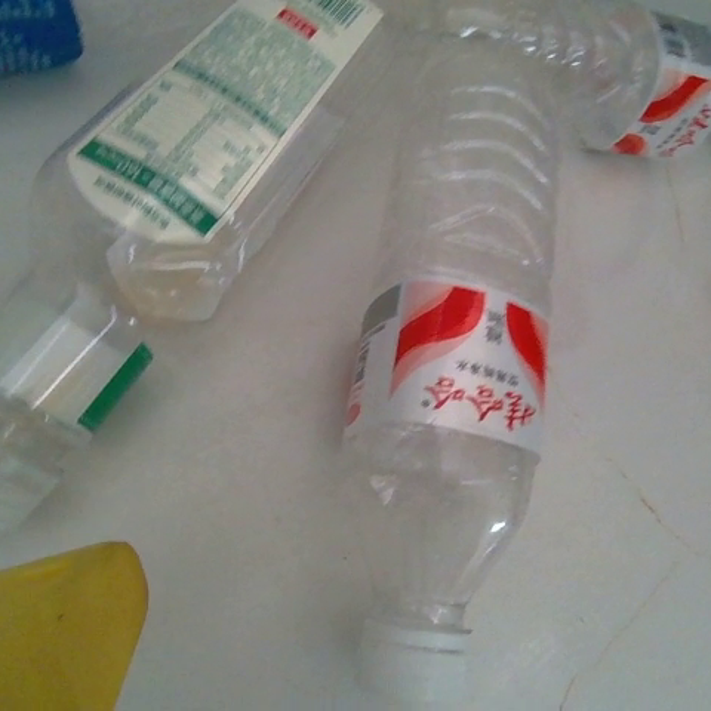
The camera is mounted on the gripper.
From the wrist cam's point of view, where is the green-printed white label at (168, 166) relative to the gripper's aim, horizontally and vertically, in cm? -> Left by 7.2cm, up by 5.0cm.
Quick sanity check: is the white-labelled bottle at (448, 391) closer than 3cm to the end effector tips? -> No.
Still short of the green-printed white label after the jaws advance 20cm straight ahead? -> No.
